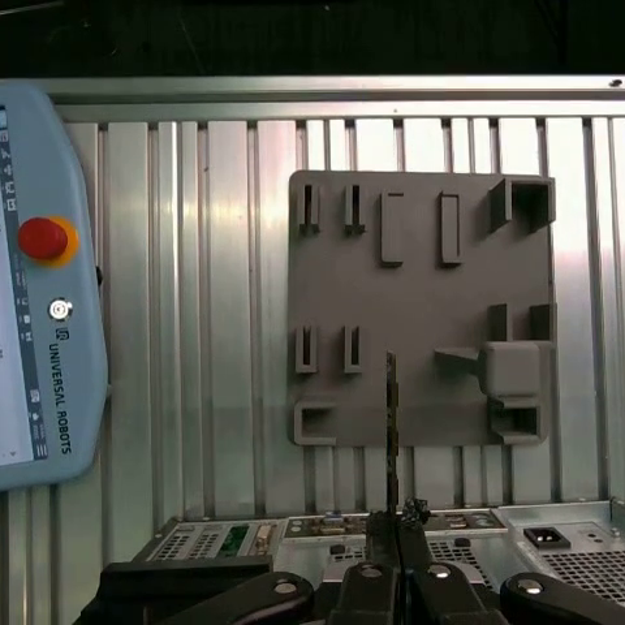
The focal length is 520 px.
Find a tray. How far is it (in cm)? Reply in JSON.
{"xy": [414, 300], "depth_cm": 40.8}
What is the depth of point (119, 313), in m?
0.403
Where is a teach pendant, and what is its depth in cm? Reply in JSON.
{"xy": [11, 288], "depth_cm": 37.0}
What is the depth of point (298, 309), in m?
0.405
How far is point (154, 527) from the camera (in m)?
0.399
